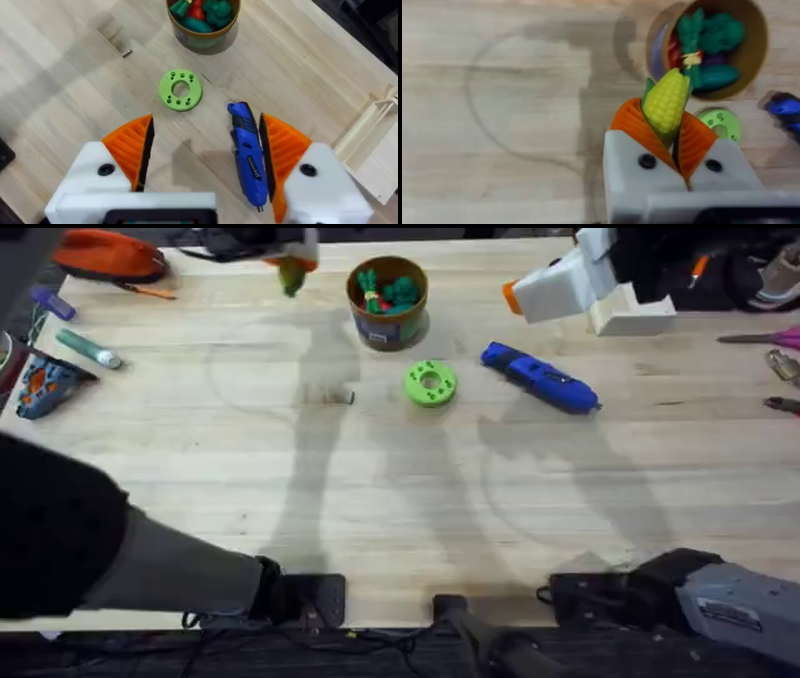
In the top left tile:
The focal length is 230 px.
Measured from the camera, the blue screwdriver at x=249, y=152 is 43.1 centimetres away.
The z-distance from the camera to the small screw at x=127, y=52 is 49.5 centimetres.
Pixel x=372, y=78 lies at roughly 51.7 centimetres from the camera.
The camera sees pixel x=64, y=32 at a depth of 49.5 centimetres.
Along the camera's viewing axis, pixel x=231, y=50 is 50.9 centimetres out.
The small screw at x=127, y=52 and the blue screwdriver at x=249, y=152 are 33.1 centimetres apart.
